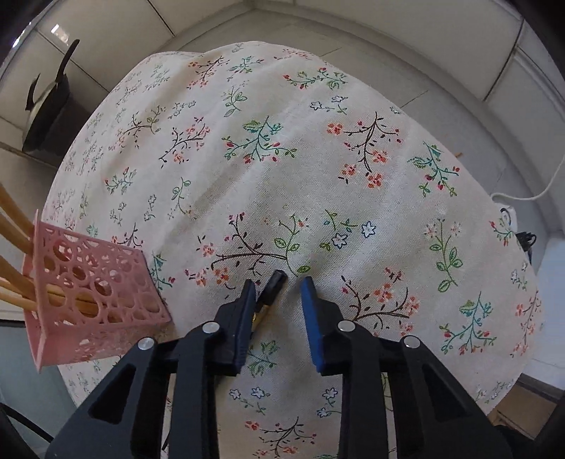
<question>Checking: how far is pixel (382,222) from my camera right now? Tell me briefly.</question>
<answer>About 11.8 centimeters.</answer>
<question>What's the straight distance from pixel (236,130) over to pixel (230,312)? Tell me briefly.</question>
<answer>It comes to 13.1 centimeters.</answer>
<question>For pixel (230,312) and pixel (333,142), which is farther from the camera? Tell me briefly.</question>
<answer>That would be pixel (333,142).</answer>
<question>pixel (247,120) further from lens than pixel (414,179)
Reply YES or NO.</question>
<answer>YES</answer>
<question>How far back from the lens is pixel (236,130)? Tell me briefly.</question>
<answer>Pixel (236,130) sits about 15.3 centimeters away.</answer>
